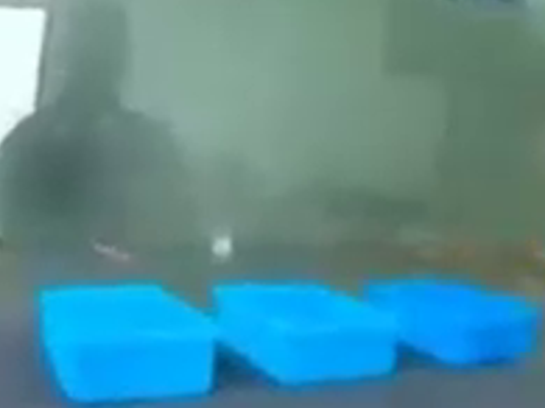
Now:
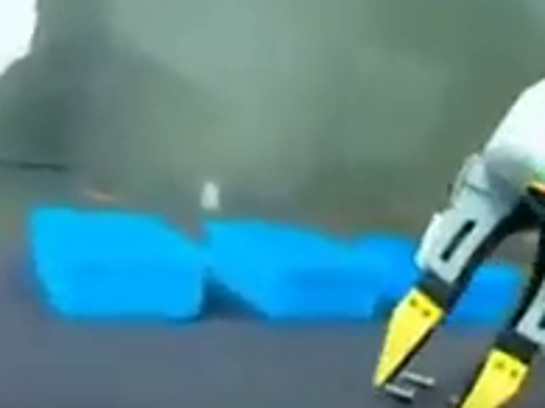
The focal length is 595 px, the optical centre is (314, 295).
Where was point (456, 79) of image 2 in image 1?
[458, 105]
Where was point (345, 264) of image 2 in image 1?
[355, 317]
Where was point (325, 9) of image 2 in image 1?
[320, 47]
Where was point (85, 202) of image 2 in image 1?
[94, 264]
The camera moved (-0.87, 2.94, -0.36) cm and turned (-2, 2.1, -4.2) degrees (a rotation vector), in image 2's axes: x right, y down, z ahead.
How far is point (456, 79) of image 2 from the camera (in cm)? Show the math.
In image 1: (458, 105)
Lens distortion: too large to triangulate
Depth by eye ≈ 87.7 cm
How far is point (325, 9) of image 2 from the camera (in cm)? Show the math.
In image 1: (320, 47)
Lens distortion: too large to triangulate
Depth by eye ≈ 73.7 cm
